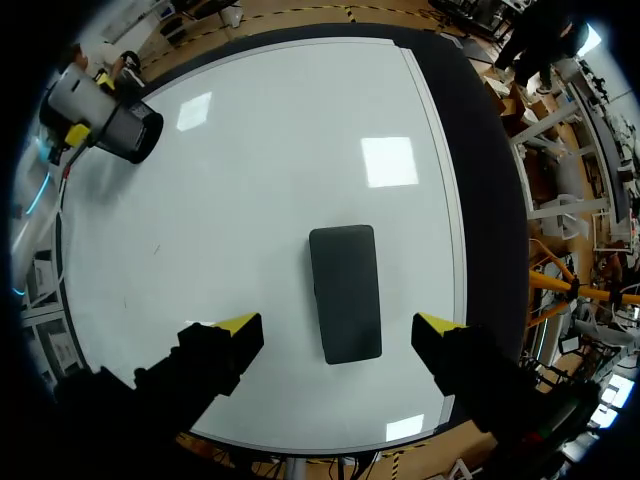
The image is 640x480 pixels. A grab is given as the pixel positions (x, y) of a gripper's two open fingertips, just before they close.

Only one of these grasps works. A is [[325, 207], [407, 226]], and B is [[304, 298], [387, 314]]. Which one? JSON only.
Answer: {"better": "B", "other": "slips"}

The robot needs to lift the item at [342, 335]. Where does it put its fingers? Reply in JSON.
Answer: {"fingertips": [[304, 294], [384, 286]]}

